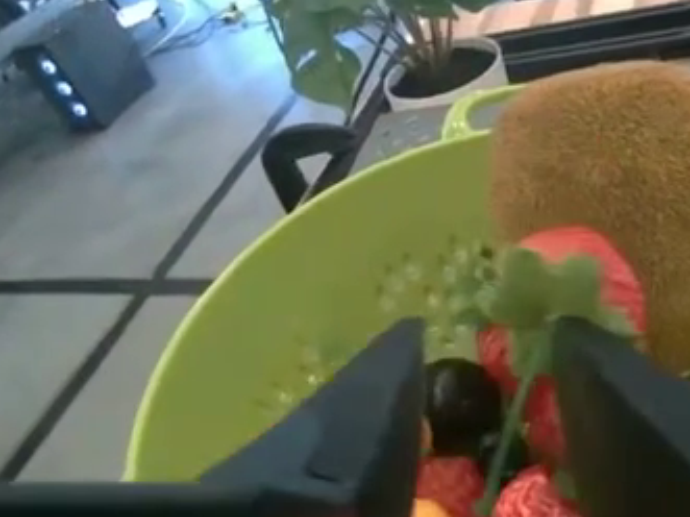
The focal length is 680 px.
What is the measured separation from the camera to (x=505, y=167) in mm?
150

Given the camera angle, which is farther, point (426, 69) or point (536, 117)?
point (426, 69)

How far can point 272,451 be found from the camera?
0.07 m

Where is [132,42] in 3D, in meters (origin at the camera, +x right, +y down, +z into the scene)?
(-1.003, -1.036, 3.347)

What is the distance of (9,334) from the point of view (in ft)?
7.44

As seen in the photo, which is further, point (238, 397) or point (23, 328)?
point (23, 328)

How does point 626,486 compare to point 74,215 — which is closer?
point 626,486

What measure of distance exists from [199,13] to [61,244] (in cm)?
187.2

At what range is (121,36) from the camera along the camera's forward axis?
129.38 inches

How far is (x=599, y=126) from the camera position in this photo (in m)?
0.14

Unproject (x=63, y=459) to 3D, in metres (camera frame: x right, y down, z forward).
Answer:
(-0.657, 0.475, 1.720)

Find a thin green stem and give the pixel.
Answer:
(513,413)

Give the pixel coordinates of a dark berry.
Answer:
(459, 401)

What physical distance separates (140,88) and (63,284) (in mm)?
1362

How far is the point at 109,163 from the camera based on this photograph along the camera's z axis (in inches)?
118.62

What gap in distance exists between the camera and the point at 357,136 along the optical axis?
580 mm

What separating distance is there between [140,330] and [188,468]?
190.8cm

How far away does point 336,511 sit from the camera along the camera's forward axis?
0.164 feet

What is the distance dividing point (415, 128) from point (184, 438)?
12.46 inches
